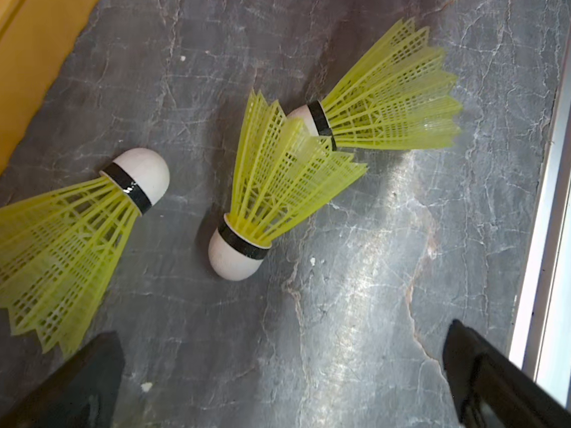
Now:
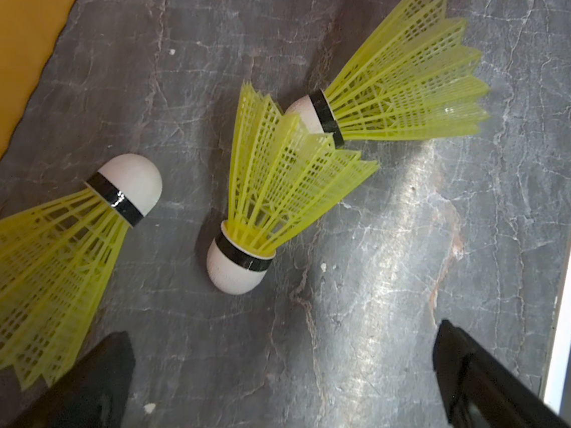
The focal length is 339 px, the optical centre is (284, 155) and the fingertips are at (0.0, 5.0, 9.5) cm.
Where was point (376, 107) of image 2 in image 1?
[366, 118]
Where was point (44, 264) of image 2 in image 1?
[66, 240]
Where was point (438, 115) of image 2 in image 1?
[418, 128]
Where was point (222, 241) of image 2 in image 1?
[225, 230]
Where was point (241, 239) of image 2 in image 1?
[242, 229]
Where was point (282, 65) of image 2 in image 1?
[282, 77]
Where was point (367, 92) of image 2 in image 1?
[359, 105]
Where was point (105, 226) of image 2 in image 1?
[118, 211]
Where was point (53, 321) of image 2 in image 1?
[72, 293]
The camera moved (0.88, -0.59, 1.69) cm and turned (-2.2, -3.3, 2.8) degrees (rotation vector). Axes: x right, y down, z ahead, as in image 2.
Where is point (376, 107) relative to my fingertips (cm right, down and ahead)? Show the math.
Match in image 1: (366, 118)
Lens distortion: small
Corrected for the turn = (366, 118) rotated by (2.2, 3.3, -2.8) degrees = (385, 100)
Shift in x = 385 - 376 = 9 px, too small to triangulate
Estimated depth ~ 14.0 cm
Right of the camera = (x - centre x) * depth / focal length = (376 - 284) * 14.0 / 339 = 3.8 cm
Down from the camera = (y - centre y) * depth / focal length = (107 - 155) * 14.0 / 339 = -2.0 cm
From the fingertips = (right, down, depth) - fingertips = (3.8, -2.0, 14.0) - (0.0, 5.0, 9.5) = (3.8, -7.0, 4.5) cm
If I closed now, would that point be between the fingertips? no
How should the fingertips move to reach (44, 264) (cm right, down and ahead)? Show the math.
Match in image 1: (66, 240)
Lens distortion: small
Corrected for the turn = (66, 240) rotated by (2.2, 3.3, -2.8) degrees = (98, 233)
Shift in x = 98 - 44 = 54 px
Pixels from centre = 98 - 284 = -186 px
Depth = (focal length * move right - pixels from centre * move ahead) / shift = (339 * 0.88 - (-186) * 1.69) / 54 = (298.32 - (-314.34)) / 54 = 612.66 / 54 = 11.3 cm
Right of the camera ~ -8.0 cm
Down from the camera ~ 3.4 cm
From the fingertips = (right, down, depth) - fingertips = (-8.0, 3.4, 11.3) - (0.0, 5.0, 9.5) = (-8.0, -1.6, 1.8) cm
If I closed now, would that point be between the fingertips? no
